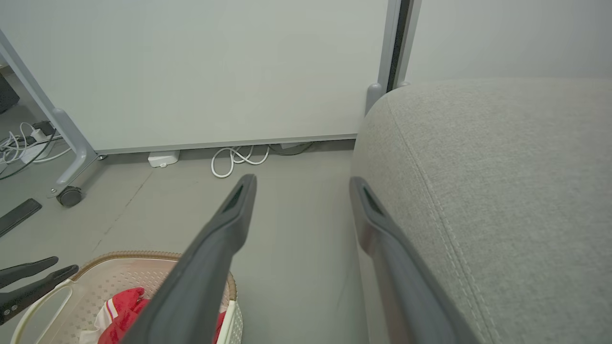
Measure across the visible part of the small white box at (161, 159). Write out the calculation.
Real span ≈ 9.8 cm
Edges: (148, 160), (178, 158)
Span in pixels = √((178 - 148)² + (160 - 158)²) = 30 px
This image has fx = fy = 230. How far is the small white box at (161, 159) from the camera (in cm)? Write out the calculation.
Distance from the camera = focal length · real span / span in pixels = 230 · 9.8 / 30 = 75.1 cm
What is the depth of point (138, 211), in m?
0.65
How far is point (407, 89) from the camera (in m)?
0.36
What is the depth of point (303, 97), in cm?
65.1
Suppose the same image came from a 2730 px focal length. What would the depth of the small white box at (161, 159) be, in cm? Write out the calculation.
Distance from the camera = focal length · real span / span in pixels = 2730 · 9.8 / 30 = 891.8 cm
